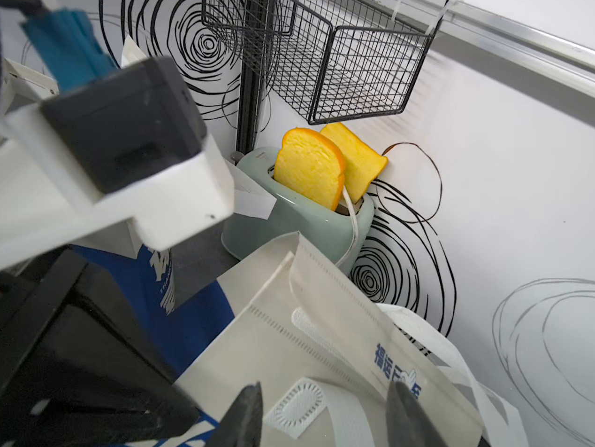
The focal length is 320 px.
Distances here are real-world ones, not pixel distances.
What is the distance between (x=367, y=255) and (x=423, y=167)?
192 millimetres

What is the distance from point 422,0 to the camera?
0.332m

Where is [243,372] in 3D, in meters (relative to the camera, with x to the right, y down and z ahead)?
(-0.024, 0.065, 0.152)

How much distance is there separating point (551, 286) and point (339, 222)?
26.2 cm

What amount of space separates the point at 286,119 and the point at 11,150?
0.614 m

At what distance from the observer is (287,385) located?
0.155 meters

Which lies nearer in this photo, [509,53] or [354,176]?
[509,53]

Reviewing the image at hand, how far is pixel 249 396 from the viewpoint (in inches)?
3.43

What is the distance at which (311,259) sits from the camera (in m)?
0.151

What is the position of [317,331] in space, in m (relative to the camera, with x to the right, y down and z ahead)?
(0.010, 0.046, 0.146)

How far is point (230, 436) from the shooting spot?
0.073 metres

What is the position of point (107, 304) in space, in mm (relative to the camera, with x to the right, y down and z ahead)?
(-75, 30, 134)

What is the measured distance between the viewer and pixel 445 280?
45.1cm

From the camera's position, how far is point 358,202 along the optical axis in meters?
0.490

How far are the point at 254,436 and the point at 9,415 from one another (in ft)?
0.270

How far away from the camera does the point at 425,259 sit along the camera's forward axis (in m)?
0.470

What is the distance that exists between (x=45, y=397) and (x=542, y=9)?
439 millimetres

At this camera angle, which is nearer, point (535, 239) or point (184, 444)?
point (184, 444)

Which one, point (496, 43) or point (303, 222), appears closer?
point (496, 43)

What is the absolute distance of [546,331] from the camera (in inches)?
13.88

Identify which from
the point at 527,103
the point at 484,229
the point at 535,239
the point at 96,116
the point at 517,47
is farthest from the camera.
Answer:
the point at 484,229

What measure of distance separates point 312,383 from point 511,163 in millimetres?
336

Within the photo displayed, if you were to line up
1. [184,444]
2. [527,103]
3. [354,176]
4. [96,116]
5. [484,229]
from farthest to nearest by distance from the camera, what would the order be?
[354,176] → [484,229] → [527,103] → [184,444] → [96,116]
